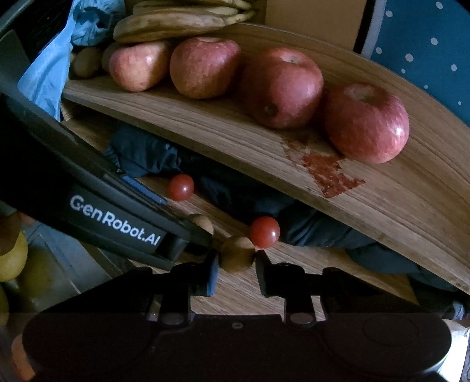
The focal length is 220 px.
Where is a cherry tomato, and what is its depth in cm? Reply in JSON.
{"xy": [265, 231], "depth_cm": 16.9}
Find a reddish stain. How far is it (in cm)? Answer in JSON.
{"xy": [328, 173], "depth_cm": 14.3}
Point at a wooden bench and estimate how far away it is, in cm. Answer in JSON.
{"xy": [304, 255], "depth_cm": 17.8}
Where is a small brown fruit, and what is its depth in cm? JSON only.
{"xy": [237, 254], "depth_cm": 14.2}
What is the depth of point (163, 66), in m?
0.177
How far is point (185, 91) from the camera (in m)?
0.168
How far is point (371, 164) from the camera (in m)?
0.152
